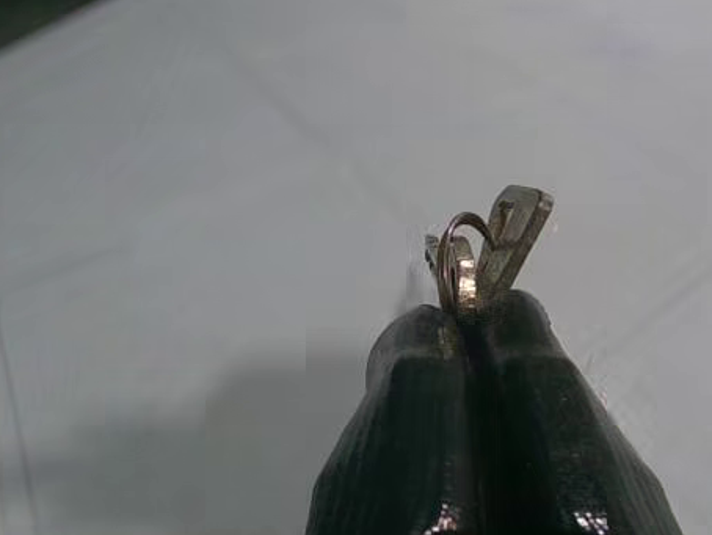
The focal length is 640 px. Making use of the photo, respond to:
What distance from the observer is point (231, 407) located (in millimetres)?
138

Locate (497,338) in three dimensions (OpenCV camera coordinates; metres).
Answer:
(0.019, 0.009, 0.081)

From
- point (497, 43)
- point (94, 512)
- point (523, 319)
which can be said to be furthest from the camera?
point (497, 43)

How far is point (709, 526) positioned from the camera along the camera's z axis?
108 mm

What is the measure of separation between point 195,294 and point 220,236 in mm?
25

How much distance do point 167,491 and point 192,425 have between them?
16mm

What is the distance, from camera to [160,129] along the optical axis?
238 millimetres

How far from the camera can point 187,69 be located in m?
0.286

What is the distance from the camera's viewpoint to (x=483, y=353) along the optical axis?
7.9 cm

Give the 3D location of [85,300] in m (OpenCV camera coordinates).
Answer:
(-0.068, 0.008, 0.163)

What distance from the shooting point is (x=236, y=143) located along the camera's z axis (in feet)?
0.757

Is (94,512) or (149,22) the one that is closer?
(94,512)

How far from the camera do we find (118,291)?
166 mm

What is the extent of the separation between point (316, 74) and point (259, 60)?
3.0 centimetres

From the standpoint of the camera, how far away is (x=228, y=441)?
0.430 feet

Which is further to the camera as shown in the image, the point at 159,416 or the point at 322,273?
the point at 322,273

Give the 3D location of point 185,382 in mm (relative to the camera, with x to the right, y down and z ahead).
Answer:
(-38, 26, 143)

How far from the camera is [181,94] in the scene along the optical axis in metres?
0.263

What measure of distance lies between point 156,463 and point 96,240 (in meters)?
0.079

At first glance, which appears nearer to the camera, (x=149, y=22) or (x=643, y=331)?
(x=643, y=331)

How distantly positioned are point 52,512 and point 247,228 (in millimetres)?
93

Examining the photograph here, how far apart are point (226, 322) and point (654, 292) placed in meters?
0.111

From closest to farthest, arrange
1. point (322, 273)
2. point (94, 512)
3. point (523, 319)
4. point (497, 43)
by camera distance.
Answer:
1. point (523, 319)
2. point (94, 512)
3. point (322, 273)
4. point (497, 43)
